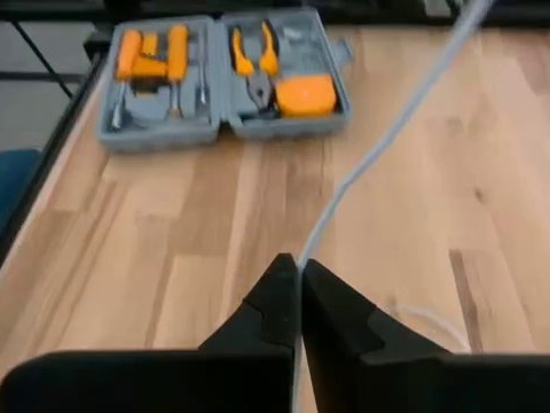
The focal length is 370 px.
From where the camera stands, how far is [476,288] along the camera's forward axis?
11.09 inches

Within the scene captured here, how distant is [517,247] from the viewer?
30.1 centimetres

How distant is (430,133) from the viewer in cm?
37.2

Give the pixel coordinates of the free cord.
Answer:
(394,131)

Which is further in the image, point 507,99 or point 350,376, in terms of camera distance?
point 507,99

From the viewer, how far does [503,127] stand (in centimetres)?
37.7

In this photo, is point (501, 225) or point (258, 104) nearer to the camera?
point (501, 225)

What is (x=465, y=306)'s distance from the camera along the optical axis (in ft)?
0.897

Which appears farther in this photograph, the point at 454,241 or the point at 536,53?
the point at 536,53

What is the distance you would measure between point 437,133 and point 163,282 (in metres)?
0.293

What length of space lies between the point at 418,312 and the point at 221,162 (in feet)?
0.692

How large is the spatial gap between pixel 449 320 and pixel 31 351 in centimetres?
29.7

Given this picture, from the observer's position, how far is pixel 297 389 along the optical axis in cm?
24.0

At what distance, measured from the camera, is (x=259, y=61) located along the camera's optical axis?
406 millimetres

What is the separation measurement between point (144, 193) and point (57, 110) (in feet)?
4.676

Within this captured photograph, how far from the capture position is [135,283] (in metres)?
0.282

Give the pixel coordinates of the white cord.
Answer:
[309,248]

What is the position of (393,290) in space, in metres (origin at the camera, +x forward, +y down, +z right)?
(0.280, 0.063, 0.089)

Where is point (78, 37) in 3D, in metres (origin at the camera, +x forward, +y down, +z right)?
(1.755, -0.819, -0.953)
